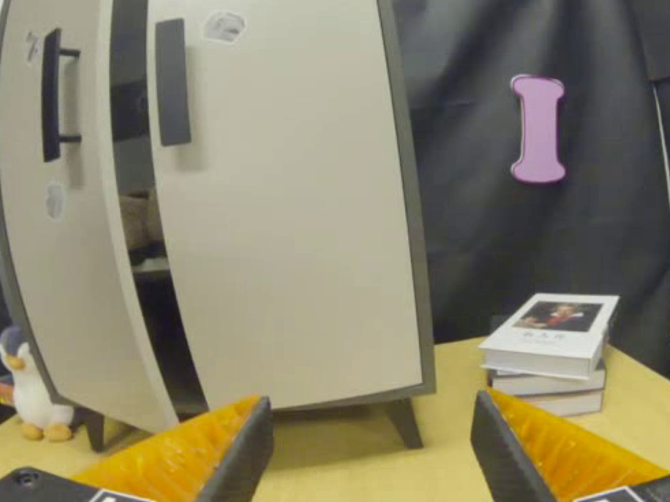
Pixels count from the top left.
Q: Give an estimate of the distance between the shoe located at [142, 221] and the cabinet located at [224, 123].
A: 16.0 centimetres.
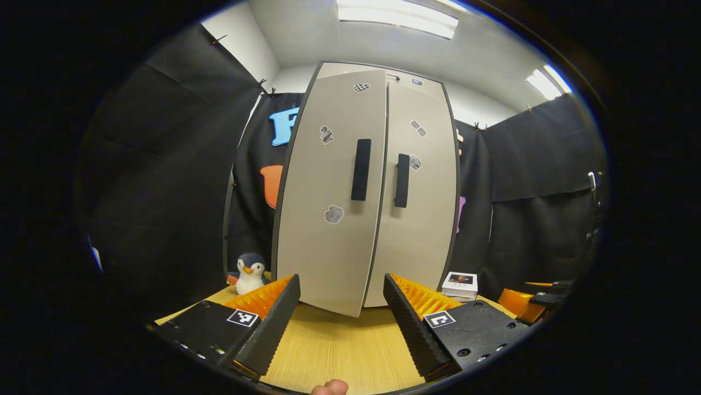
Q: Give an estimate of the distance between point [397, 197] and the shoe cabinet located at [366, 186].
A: 7.3 centimetres.
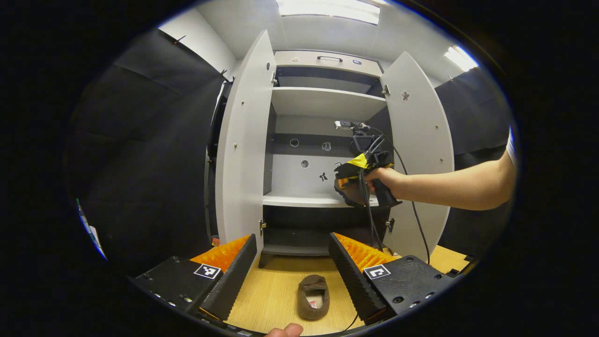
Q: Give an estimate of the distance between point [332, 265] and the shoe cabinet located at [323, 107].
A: 81.7 centimetres.
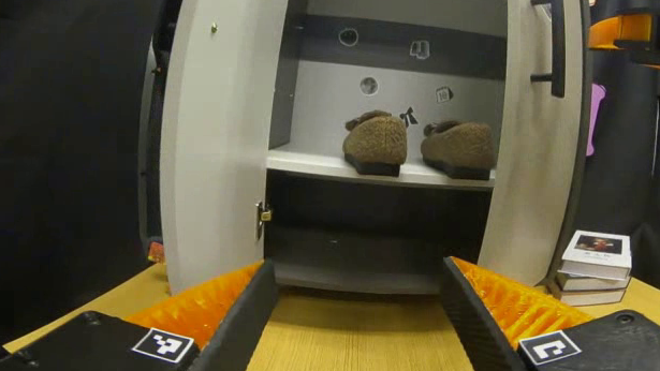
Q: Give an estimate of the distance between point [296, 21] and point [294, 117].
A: 24.7 centimetres.
